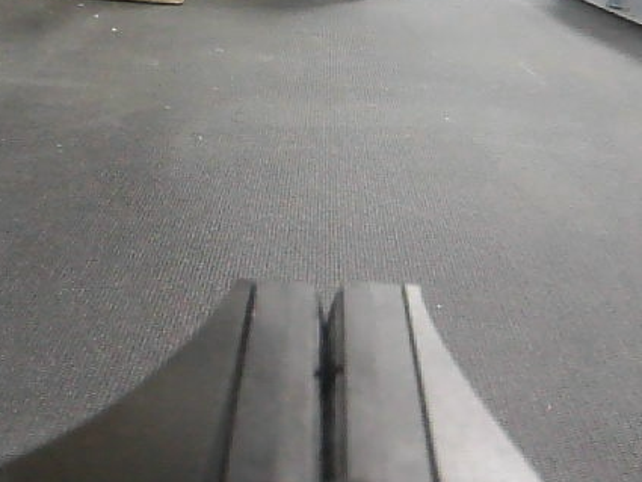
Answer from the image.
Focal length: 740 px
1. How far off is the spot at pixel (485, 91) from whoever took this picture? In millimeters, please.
720 mm
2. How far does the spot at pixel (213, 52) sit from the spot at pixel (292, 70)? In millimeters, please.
94 mm
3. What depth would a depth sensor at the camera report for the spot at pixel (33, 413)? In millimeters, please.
288 mm
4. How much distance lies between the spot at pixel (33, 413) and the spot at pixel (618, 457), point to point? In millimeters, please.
222 mm
